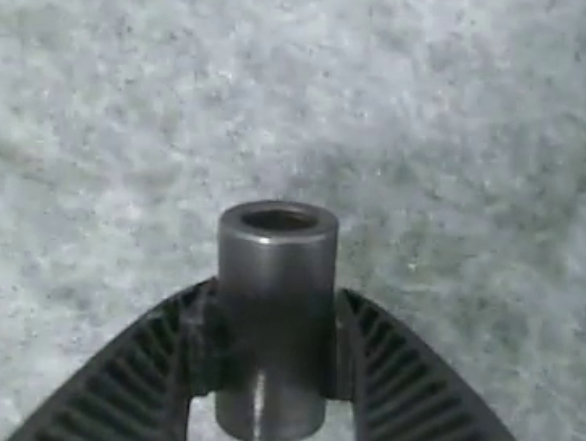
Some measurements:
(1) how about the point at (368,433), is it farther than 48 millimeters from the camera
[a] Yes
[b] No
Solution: [a]
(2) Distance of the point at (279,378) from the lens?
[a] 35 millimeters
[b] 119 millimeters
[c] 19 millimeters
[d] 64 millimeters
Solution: [b]
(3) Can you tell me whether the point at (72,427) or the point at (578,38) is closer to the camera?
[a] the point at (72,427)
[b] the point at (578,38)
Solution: [a]
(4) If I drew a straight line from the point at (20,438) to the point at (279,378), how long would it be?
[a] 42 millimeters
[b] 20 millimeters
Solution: [a]
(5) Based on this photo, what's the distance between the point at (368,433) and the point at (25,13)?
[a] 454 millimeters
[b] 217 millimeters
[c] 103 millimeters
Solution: [c]
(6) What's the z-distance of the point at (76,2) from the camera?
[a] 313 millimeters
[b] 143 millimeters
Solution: [b]
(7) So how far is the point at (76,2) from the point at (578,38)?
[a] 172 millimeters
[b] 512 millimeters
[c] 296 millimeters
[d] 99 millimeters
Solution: [d]
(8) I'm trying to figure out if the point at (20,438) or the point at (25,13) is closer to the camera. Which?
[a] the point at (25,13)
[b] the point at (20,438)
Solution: [b]
